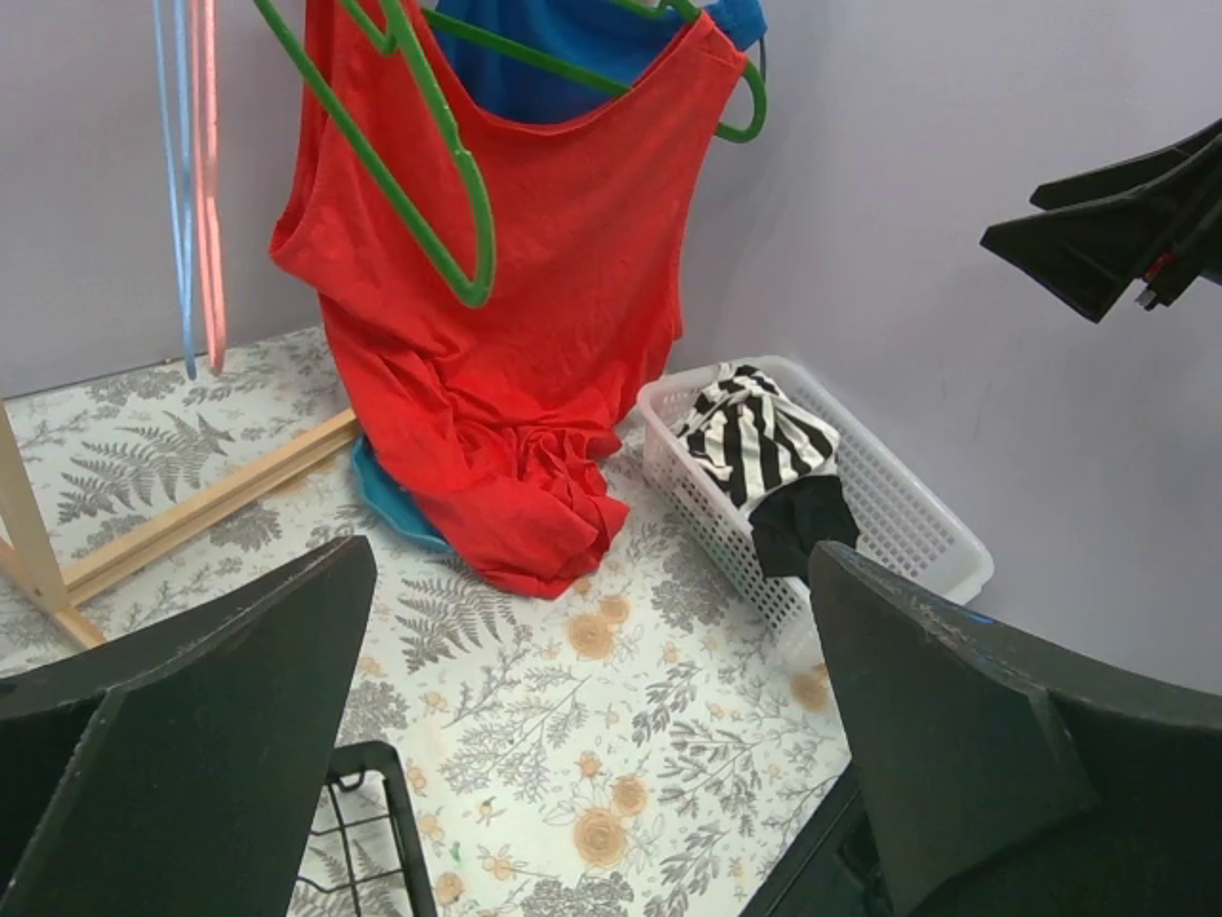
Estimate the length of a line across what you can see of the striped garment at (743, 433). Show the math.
Real span ≈ 14.1 cm
Edges: (698, 397), (799, 479)
Span in the image = √((799 − 698)² + (479 − 397)²) = 130 px
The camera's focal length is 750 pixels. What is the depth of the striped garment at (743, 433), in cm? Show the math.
Depth = focal length × real span ÷ span in the image = 750 × 14.1 ÷ 130 = 81.3 cm
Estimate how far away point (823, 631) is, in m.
0.140
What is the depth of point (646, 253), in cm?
73.7
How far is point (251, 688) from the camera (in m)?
0.098
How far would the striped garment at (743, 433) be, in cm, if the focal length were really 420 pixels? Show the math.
Depth = focal length × real span ÷ span in the image = 420 × 14.1 ÷ 130 = 45.6 cm
